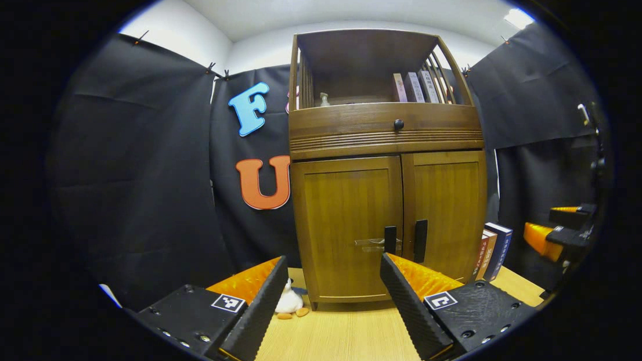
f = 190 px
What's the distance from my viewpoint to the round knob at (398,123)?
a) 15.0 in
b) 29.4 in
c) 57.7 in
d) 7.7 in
a
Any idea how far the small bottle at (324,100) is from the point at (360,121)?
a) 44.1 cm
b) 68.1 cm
a
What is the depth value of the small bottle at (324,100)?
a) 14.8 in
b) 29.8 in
b
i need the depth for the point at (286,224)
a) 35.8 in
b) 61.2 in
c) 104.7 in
a
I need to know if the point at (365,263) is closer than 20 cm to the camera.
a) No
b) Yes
a
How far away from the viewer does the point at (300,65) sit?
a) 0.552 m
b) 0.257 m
a
